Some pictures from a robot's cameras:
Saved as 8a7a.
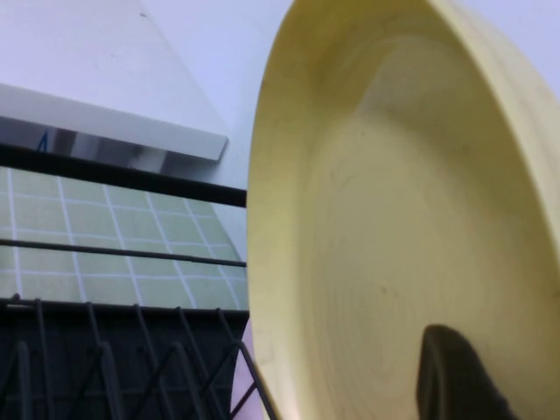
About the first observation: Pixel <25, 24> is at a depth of 620 millimetres.
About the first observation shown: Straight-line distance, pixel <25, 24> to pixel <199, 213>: 360 millimetres.
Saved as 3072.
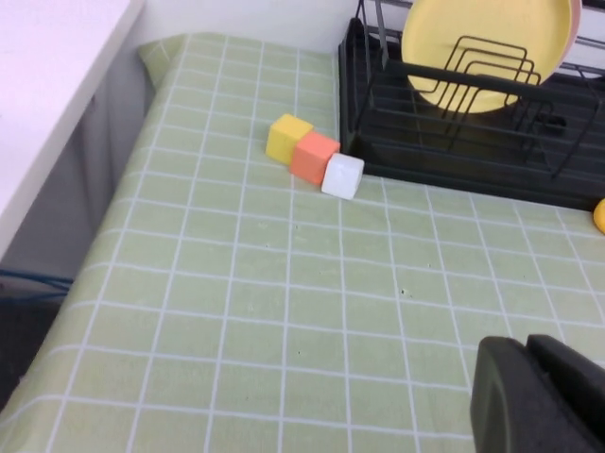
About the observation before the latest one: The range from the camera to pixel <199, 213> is 447 millimetres.
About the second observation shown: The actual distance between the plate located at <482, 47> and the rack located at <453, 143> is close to 140 millimetres.
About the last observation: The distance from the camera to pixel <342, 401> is 409 millimetres.
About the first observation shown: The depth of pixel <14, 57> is 537 millimetres.
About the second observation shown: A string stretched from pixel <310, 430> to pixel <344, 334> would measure 87 millimetres.
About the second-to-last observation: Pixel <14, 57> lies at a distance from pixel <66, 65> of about 54 millimetres.
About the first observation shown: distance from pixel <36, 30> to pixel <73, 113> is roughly 168 millimetres
